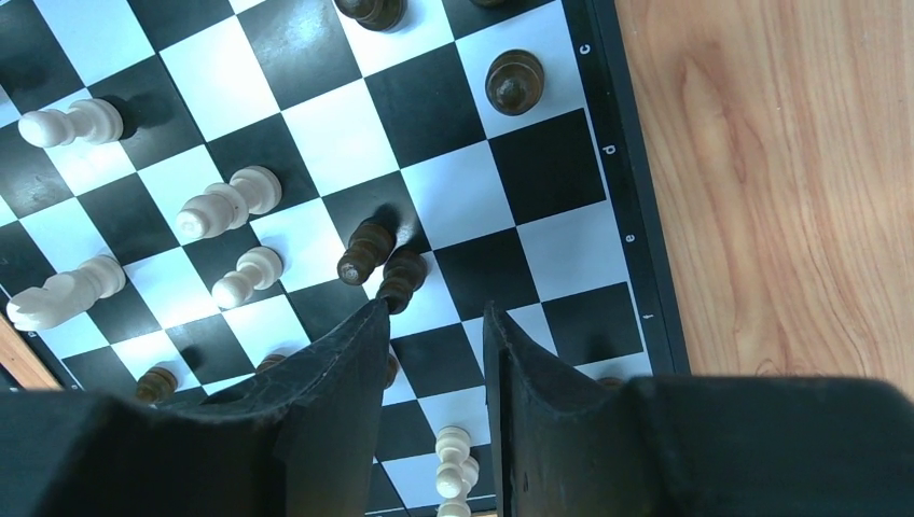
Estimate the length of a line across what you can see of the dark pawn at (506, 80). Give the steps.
Physical span ≈ 1.4 cm
Edges: (487, 75), (542, 89)
Span in the image = √((542 - 487)² + (89 - 75)²) = 57 px
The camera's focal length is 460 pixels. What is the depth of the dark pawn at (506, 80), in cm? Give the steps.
Distance = focal length · physical span / span in the image = 460 · 1.4 / 57 = 11.3 cm
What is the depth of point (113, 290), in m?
0.19
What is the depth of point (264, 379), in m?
0.08
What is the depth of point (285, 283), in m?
0.18
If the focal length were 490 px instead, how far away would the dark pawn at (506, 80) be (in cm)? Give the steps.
Distance = focal length · physical span / span in the image = 490 · 1.4 / 57 = 12.0 cm
